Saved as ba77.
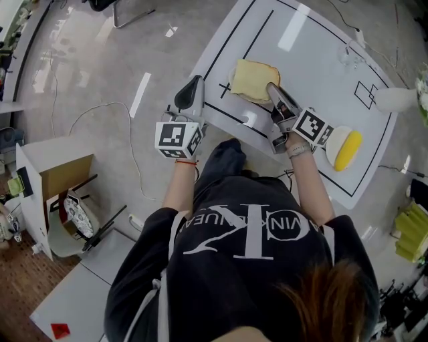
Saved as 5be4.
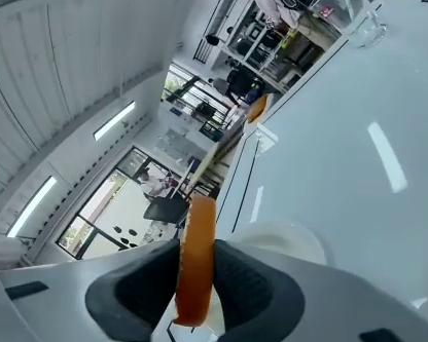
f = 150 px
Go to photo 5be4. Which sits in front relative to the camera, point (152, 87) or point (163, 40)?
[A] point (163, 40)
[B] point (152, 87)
A
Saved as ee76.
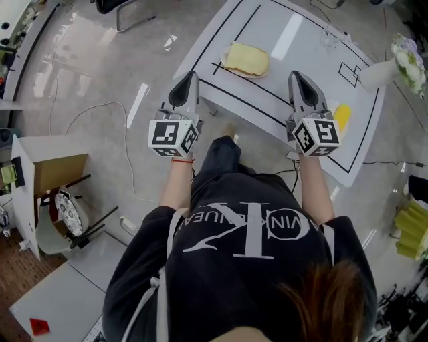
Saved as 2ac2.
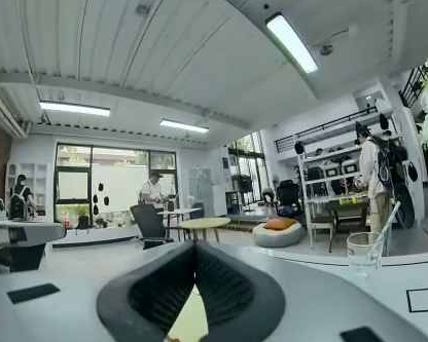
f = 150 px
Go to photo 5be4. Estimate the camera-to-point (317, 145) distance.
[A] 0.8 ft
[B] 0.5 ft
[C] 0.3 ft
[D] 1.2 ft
A
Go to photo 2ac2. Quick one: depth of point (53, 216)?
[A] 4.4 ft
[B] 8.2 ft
B
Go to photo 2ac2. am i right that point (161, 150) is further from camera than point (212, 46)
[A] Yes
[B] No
A
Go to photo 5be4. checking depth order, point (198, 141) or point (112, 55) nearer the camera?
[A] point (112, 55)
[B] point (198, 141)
A
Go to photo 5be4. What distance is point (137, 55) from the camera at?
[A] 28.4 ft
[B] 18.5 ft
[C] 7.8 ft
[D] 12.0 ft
C
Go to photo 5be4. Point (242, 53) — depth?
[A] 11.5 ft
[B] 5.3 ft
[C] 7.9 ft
C
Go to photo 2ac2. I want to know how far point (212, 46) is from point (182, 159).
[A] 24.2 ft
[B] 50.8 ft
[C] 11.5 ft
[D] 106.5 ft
C
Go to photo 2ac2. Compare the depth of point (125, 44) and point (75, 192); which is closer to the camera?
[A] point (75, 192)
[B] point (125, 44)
B
